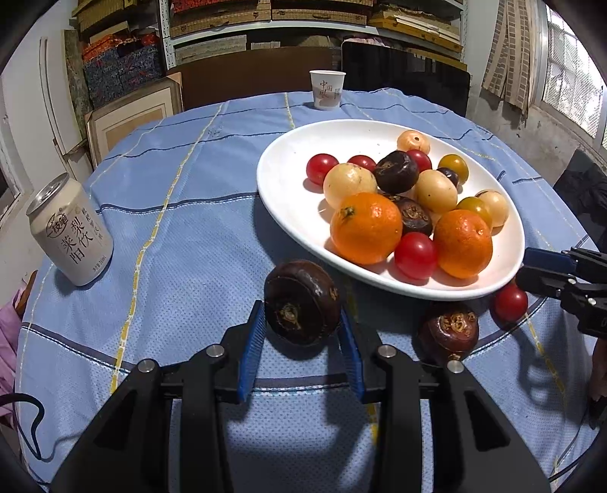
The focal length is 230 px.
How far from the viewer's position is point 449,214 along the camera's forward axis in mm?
129

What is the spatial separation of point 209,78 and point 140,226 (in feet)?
3.848

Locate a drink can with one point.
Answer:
(72,231)

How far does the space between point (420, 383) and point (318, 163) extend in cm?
17.7

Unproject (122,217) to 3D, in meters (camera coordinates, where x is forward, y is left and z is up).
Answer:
(0.197, 0.192, 0.036)

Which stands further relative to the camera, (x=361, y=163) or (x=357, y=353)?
(x=361, y=163)

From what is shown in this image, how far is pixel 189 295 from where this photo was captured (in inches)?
5.66

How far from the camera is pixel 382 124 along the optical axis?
264 millimetres

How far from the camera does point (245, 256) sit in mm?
166

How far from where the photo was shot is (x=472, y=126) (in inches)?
16.03

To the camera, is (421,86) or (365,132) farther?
(421,86)

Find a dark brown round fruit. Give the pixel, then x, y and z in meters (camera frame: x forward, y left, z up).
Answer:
[302, 303], at (0.103, -0.001, -0.024)

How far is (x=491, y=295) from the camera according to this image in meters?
0.138

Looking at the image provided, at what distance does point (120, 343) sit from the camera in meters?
0.115

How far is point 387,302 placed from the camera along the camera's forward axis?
140 mm

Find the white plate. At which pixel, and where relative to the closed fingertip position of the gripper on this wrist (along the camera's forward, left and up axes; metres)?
(281, 190), offset (0.050, 0.015, 0.082)

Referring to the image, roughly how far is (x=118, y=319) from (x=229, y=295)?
9.2 cm

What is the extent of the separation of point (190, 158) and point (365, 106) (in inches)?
15.70

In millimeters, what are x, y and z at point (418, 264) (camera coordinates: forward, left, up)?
(127, -71, -8)

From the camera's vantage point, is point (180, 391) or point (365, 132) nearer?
point (180, 391)

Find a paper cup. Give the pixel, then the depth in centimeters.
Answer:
(327, 90), 37.6 centimeters
